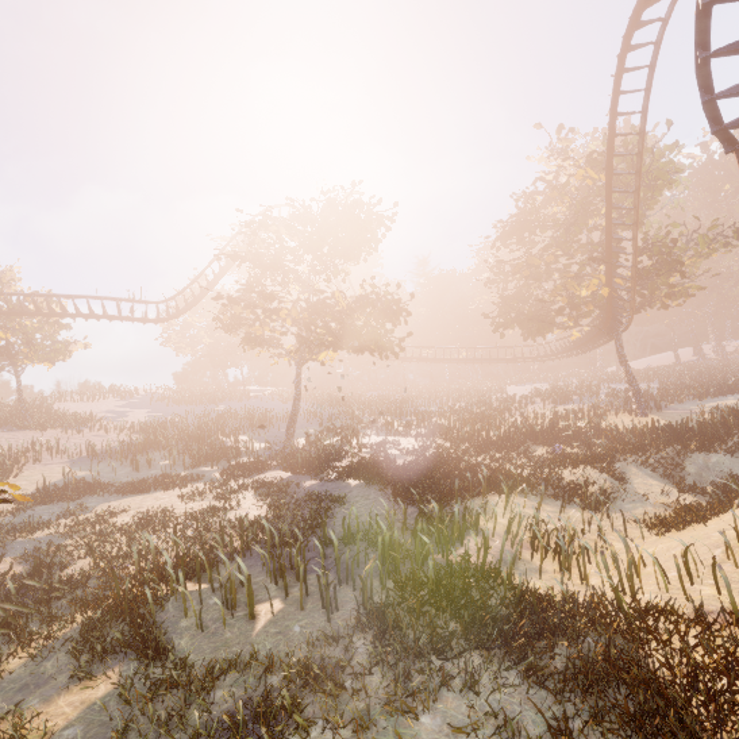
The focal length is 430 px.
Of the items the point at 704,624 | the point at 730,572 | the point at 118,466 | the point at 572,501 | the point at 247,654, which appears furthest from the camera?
the point at 118,466

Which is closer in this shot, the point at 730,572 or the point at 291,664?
the point at 291,664

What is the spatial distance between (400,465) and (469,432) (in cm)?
698

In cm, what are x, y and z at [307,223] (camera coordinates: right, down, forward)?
(-358, -850, 2563)

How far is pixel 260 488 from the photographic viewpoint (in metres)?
19.1

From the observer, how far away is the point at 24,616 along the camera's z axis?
9.57m

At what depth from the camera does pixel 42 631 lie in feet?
29.0

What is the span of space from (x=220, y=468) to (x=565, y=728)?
21.1 meters

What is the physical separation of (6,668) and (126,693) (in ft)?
10.4

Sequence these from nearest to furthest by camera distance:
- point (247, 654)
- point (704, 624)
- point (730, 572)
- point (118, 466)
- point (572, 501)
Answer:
point (704, 624), point (247, 654), point (730, 572), point (572, 501), point (118, 466)

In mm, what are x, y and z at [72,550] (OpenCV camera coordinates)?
(-9006, 5513, 13316)

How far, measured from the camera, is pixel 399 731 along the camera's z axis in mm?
5210

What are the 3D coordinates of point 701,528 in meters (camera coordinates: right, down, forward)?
(9.40, 4.50, 11.77)

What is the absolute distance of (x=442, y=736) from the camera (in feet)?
17.1

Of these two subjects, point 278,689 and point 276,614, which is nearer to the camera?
point 278,689

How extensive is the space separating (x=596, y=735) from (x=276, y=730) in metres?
4.15

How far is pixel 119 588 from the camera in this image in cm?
1017

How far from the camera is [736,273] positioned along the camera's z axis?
58.3 m

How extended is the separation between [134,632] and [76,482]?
56.4 ft

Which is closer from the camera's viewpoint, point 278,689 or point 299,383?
point 278,689

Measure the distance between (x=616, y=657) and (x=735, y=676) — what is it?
1788mm

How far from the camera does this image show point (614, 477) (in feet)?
53.6

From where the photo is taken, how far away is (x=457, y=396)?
160 ft
